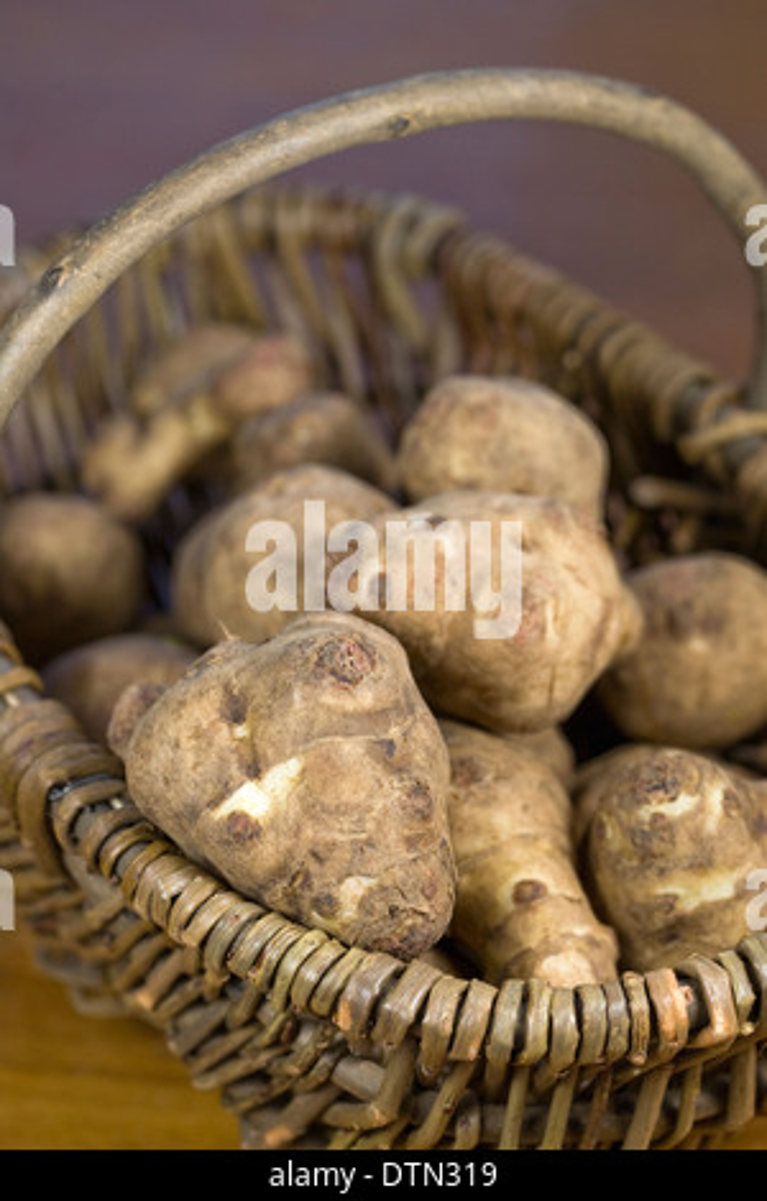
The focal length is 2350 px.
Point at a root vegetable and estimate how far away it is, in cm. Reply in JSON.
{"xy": [305, 780], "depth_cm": 41.7}
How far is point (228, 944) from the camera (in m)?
0.410
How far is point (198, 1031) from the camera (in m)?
0.444
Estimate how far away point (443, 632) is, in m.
0.460
